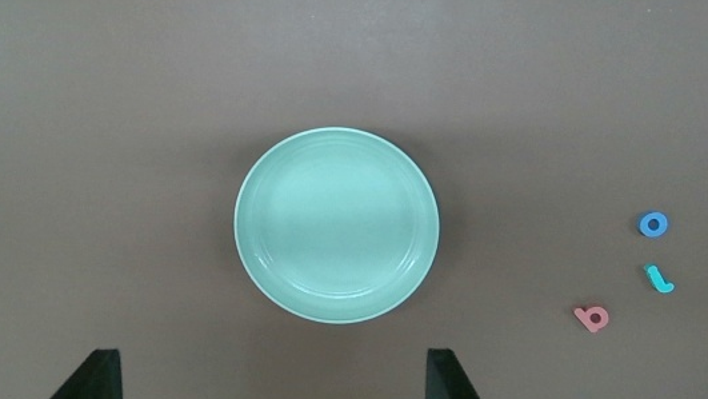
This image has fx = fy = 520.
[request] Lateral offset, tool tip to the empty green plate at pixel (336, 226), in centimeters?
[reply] Right 3.8 centimeters.
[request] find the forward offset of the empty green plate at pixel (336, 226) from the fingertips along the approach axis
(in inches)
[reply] 14.1 inches.
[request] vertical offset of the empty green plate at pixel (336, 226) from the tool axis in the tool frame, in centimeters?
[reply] Down 3.1 centimeters.
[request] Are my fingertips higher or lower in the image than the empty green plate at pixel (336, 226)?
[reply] Lower.
